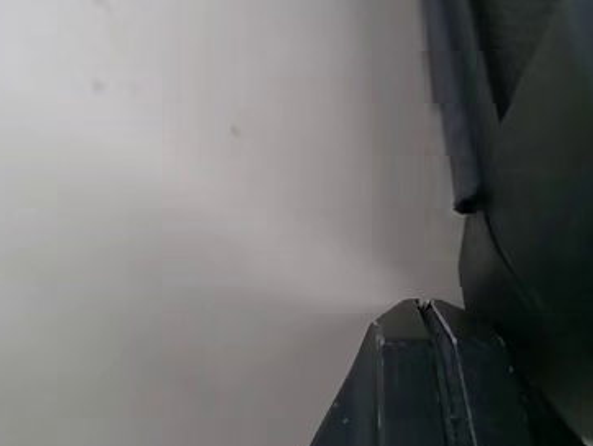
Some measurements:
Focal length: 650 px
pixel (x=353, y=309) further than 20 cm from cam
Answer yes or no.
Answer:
no
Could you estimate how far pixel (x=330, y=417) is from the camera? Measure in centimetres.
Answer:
7.1 cm
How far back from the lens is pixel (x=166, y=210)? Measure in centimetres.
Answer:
11.2 cm
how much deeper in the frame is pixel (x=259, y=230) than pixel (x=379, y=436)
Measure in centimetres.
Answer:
4.9 cm
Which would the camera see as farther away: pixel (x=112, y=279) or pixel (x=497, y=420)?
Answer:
pixel (x=112, y=279)
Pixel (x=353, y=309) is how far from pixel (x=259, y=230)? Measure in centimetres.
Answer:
2.0 cm
